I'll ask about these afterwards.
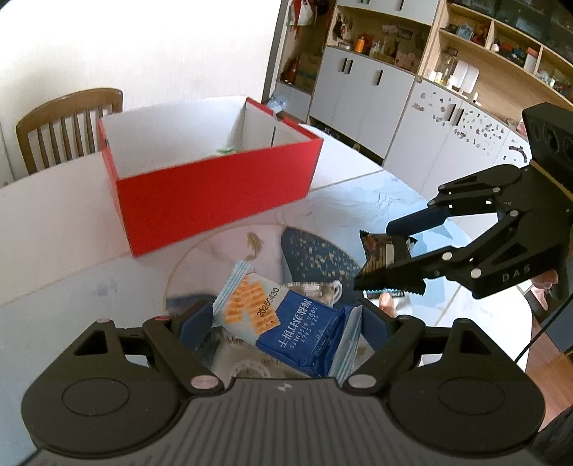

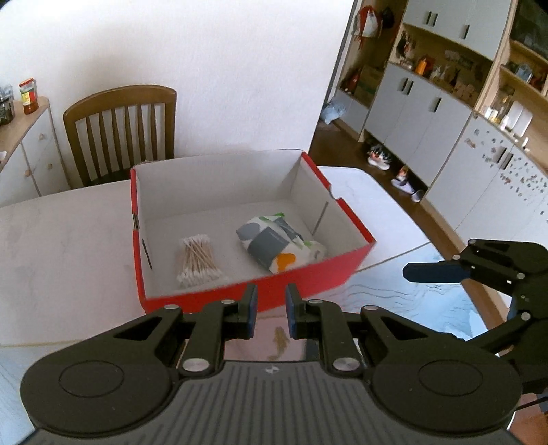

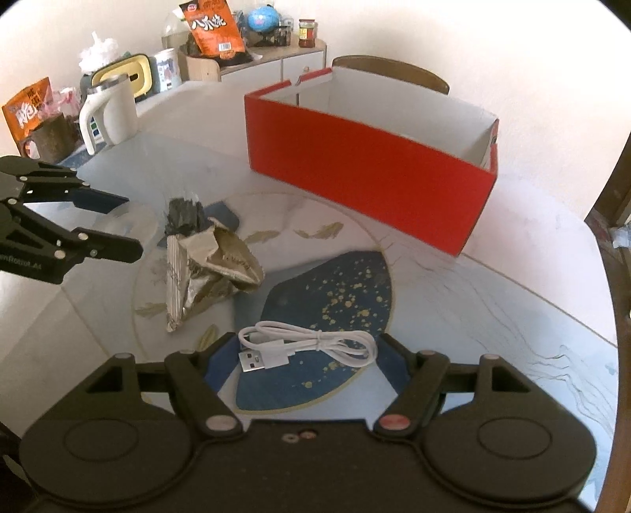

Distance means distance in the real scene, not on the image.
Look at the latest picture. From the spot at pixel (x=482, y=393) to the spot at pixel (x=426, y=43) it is 120.2 centimeters.
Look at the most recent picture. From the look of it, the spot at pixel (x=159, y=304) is 24.3 centimeters from the camera.
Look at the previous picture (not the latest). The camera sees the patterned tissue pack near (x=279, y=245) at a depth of 36.3 centimeters.
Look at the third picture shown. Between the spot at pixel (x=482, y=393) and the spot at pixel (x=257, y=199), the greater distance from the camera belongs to the spot at pixel (x=257, y=199).
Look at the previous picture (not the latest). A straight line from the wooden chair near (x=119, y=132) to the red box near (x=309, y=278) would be 99.0 centimeters long.
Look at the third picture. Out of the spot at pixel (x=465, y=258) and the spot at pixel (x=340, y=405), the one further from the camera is the spot at pixel (x=465, y=258).
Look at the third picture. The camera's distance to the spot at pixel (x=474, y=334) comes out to 23.4 centimeters.
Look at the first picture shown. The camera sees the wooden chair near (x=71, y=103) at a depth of 67.0 centimeters.
